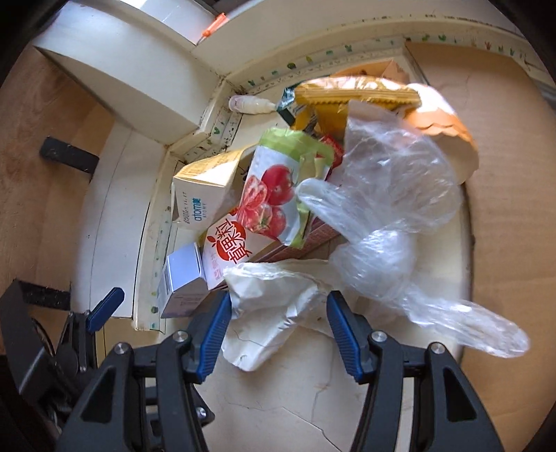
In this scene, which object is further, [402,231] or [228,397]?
[228,397]

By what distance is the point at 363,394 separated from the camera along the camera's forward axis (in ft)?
0.356

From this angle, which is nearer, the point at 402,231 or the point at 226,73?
the point at 402,231

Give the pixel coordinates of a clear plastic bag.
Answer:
(393, 216)

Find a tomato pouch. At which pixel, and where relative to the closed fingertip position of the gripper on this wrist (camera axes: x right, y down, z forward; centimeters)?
(275, 195), offset (-0.3, -6.0, -1.8)

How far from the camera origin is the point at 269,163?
11.1cm

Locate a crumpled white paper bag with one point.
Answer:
(271, 306)

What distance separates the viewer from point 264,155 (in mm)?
113

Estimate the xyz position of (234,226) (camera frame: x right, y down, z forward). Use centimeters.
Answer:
(-3.2, -0.9, 15.1)

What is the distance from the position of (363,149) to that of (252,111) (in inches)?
7.51

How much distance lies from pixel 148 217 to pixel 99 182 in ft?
0.300

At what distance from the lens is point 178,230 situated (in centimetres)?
27.2

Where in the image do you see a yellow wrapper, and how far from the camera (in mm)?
(351,94), 88 mm

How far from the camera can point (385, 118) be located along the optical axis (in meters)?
0.079

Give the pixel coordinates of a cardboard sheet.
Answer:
(511, 174)

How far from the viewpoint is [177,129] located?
235 mm

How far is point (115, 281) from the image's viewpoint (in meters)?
0.220

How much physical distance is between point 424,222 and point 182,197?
0.499 feet

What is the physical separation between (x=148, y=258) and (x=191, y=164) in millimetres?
180

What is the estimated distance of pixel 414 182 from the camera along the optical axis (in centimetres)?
7.9

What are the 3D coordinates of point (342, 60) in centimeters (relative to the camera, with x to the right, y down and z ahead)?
(7.7, -21.3, 17.9)

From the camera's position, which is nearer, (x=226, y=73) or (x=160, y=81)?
(x=160, y=81)
